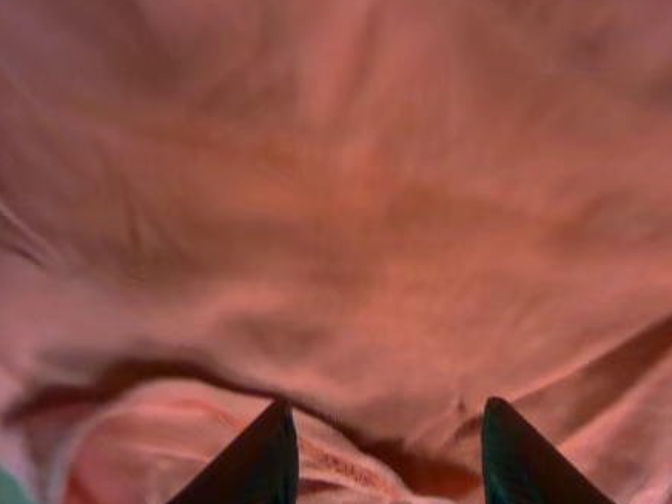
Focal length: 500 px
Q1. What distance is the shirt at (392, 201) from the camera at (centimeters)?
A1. around 12.8 cm

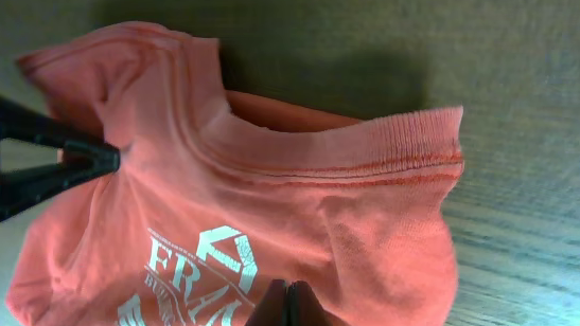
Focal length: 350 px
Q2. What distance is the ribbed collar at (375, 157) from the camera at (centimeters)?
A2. around 13.8 cm

